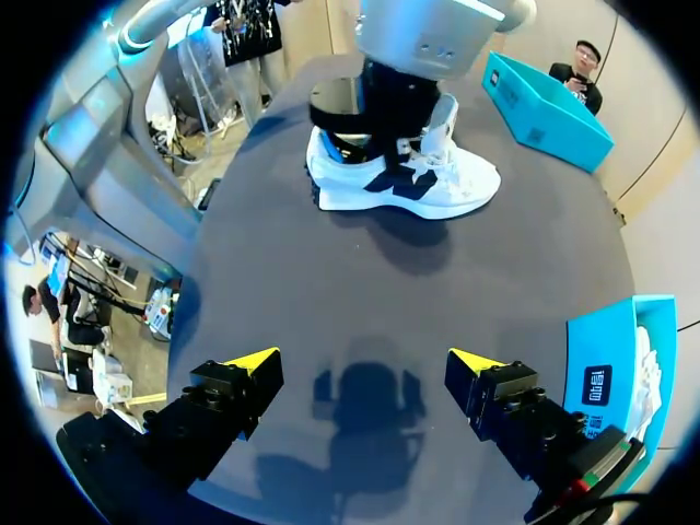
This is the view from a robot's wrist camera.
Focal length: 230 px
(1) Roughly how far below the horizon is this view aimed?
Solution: 67°
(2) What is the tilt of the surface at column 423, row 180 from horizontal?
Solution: 59°
